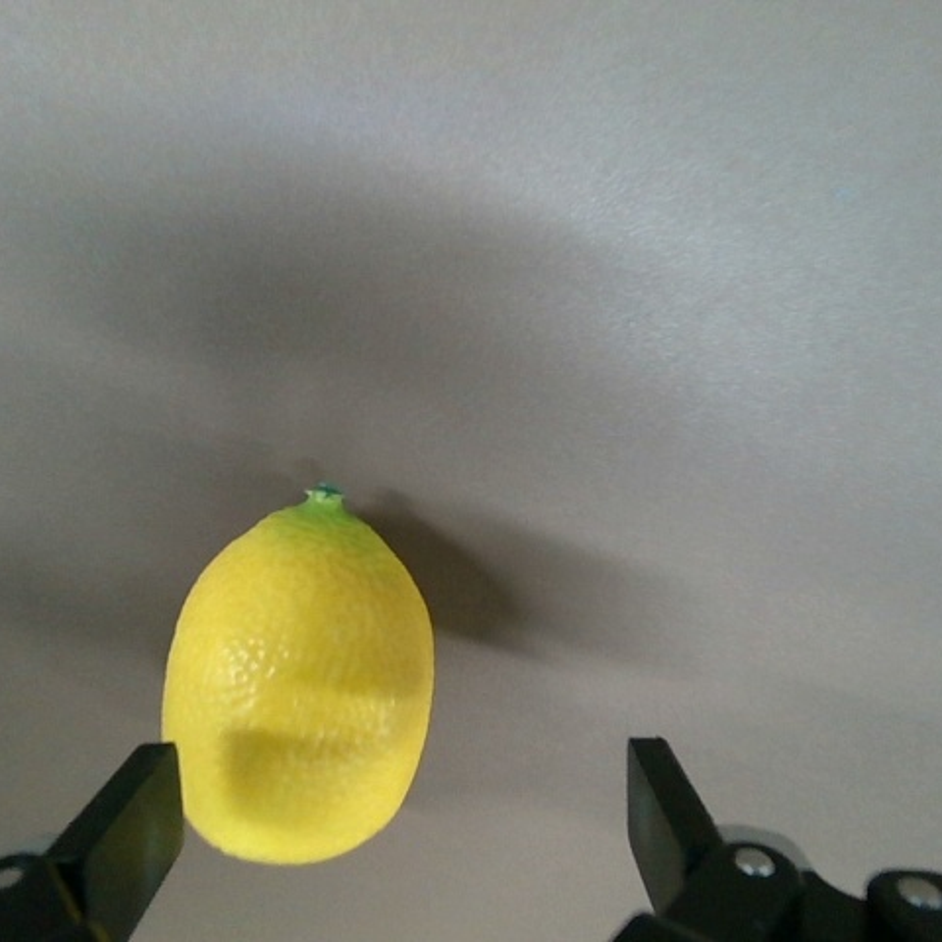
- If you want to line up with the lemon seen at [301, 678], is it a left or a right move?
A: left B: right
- A
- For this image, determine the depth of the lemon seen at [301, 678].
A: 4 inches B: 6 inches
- B
